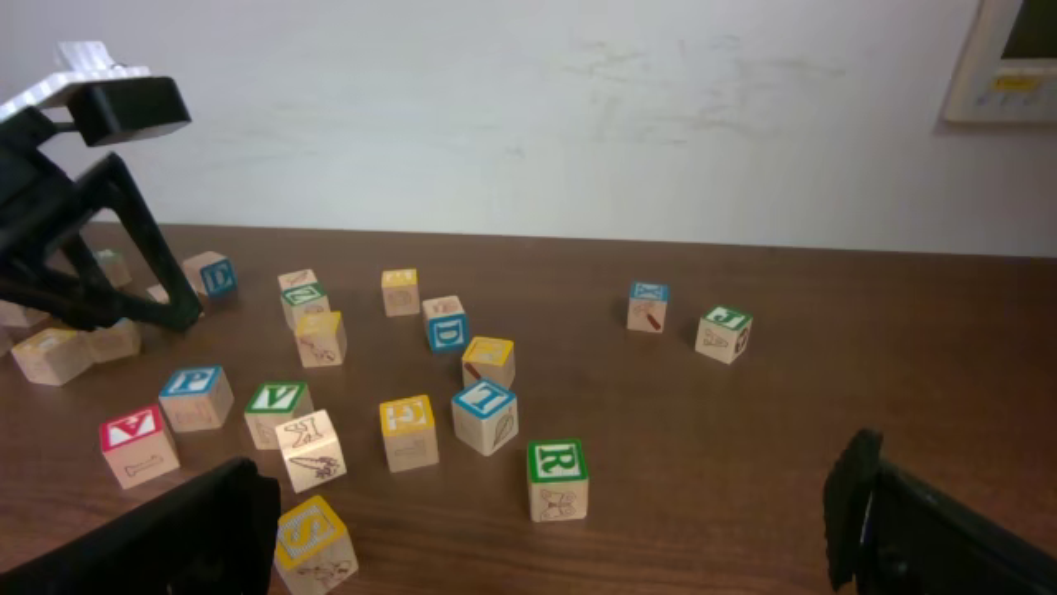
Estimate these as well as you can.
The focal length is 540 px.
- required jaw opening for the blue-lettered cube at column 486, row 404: 4.3 cm
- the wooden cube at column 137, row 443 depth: 31.0 cm
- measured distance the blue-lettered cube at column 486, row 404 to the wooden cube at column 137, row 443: 20.5 cm
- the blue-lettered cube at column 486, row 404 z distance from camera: 33.0 cm
